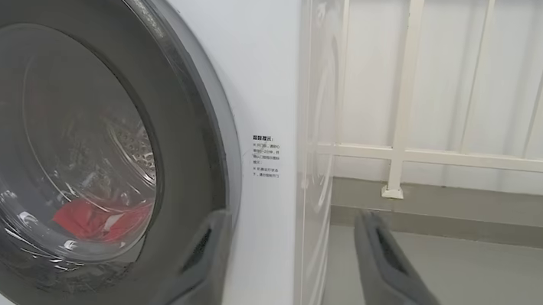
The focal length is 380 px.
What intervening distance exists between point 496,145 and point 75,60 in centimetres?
120.9

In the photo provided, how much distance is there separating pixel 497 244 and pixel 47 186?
1125mm

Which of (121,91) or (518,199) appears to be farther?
(518,199)

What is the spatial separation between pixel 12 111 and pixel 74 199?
0.156m

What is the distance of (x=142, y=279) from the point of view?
1.486ft

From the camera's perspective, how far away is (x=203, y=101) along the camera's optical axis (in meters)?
0.352

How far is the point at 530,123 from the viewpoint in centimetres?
113.2

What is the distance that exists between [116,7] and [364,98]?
3.120 ft

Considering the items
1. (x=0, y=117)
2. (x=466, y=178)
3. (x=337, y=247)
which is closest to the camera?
(x=0, y=117)

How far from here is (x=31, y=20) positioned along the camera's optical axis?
15.83 inches

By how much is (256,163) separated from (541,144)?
114.1 centimetres

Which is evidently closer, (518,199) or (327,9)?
(327,9)

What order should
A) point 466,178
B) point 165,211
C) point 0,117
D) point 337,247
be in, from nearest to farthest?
1. point 165,211
2. point 0,117
3. point 337,247
4. point 466,178

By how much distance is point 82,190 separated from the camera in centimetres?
57.6

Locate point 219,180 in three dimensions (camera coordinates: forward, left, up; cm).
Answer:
(37.6, 5.2, -2.8)

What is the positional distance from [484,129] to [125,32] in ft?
3.805

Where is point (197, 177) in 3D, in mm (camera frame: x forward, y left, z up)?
(375, 74, -25)

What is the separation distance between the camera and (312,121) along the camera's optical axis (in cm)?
45.4

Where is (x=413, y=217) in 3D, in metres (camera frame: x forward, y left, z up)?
(1.111, -0.428, -0.196)

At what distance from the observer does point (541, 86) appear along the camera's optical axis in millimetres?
1084

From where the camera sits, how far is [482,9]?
107.8cm

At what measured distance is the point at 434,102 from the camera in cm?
118.4

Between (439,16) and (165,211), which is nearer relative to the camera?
(165,211)
